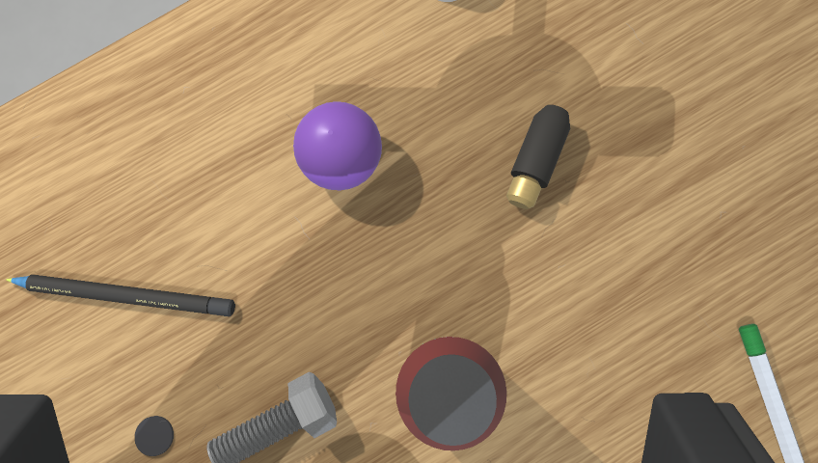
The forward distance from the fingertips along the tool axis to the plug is 21.2 centimeters.
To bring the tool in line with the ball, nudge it left.
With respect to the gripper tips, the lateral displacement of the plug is 7.3 centimeters right.
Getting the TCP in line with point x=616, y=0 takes 12.2 centimeters right and 5.6 centimeters up.
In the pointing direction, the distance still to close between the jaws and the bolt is 14.7 centimeters.
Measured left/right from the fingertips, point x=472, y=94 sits 4.3 centimeters right.
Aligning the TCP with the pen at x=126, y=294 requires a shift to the left.
